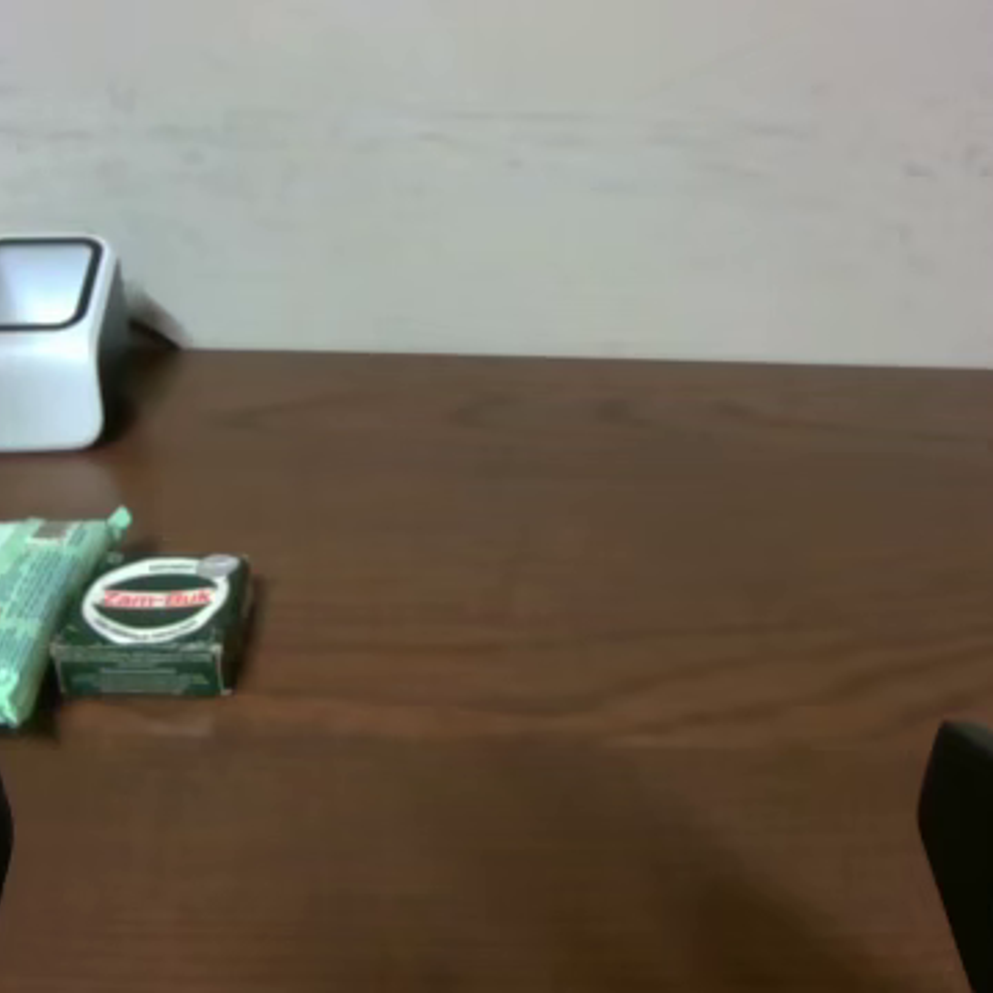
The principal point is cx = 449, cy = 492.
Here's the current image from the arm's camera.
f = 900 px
What move, in centimetres along the camera axes (x right, y up, z forward), would bring the gripper's fingertips exactly to the white scanner? -> (-22.0, 11.0, 36.8)
